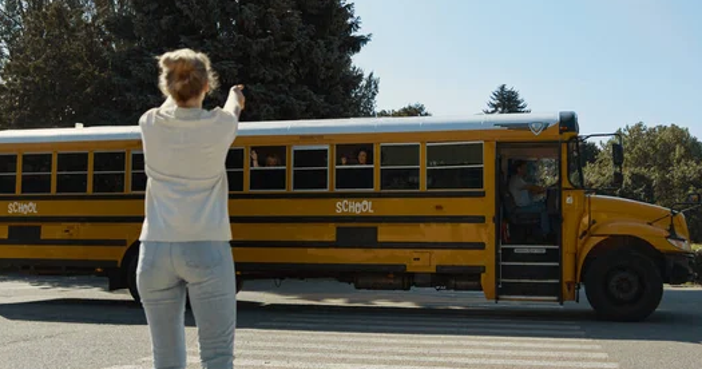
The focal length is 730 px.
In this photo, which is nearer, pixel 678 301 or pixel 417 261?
pixel 417 261

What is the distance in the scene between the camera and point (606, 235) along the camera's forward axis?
10410 millimetres

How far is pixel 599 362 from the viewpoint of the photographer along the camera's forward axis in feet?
23.3

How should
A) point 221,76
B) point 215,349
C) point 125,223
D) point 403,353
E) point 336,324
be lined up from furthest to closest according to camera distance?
point 221,76 → point 125,223 → point 336,324 → point 403,353 → point 215,349

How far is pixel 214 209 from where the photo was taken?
127 inches

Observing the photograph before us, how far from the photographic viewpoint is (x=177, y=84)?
3.24 metres

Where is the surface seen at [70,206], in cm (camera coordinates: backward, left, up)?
(-1287, 494, -39)

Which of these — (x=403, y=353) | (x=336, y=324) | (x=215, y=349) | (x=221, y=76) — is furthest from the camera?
(x=221, y=76)

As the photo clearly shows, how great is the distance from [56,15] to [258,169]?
1644 cm

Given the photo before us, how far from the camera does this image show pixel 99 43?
25.5m

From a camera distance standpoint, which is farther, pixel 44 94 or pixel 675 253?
pixel 44 94

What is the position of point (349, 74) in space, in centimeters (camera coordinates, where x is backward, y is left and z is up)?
(-2317, 4, 353)

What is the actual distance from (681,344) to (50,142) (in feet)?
34.9

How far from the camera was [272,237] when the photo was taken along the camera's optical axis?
11.8 m

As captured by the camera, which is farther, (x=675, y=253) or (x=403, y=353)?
(x=675, y=253)

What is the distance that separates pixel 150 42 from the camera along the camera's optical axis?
22.4 m

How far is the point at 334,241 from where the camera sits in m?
11.5

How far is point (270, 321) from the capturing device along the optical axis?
10.6 metres

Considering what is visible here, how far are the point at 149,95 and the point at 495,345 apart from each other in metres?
16.0

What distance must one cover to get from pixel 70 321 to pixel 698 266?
1640 cm

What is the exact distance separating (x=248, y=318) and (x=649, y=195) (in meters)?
56.2

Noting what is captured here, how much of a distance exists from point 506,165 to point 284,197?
3575 millimetres

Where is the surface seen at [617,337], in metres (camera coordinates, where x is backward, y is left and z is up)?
(-8.85, -3.27, -1.88)
